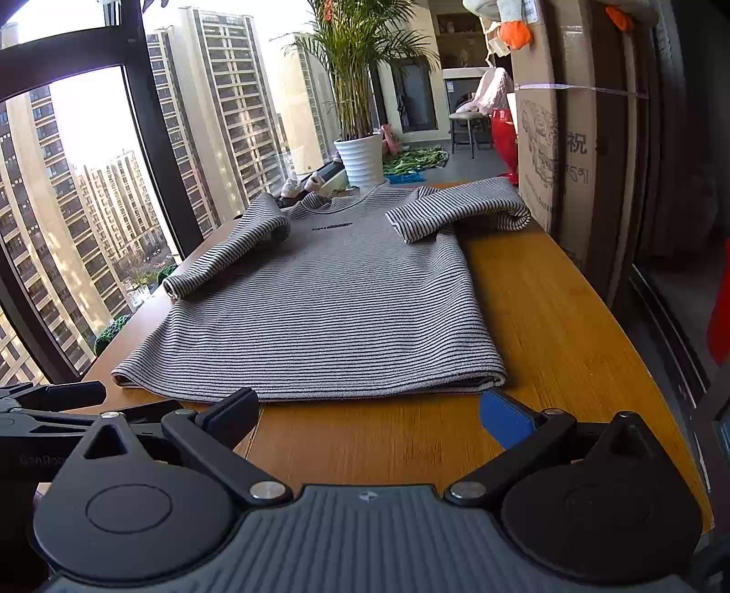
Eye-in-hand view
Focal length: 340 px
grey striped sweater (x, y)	column 328, row 310
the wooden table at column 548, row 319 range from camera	23.6 centimetres
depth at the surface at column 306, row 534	4.4 centimetres
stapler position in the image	no stapler in this image
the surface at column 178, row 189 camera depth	101.4 centimetres
